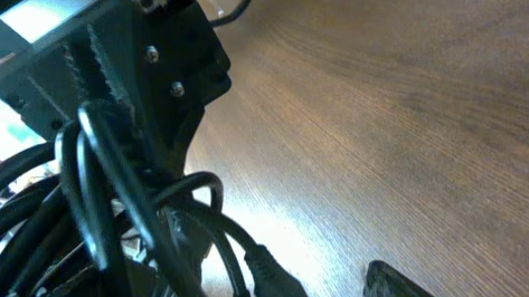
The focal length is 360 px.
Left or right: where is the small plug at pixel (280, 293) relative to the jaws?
right
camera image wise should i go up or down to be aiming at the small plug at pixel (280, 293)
down
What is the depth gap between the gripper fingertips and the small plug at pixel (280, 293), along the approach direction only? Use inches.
1.5
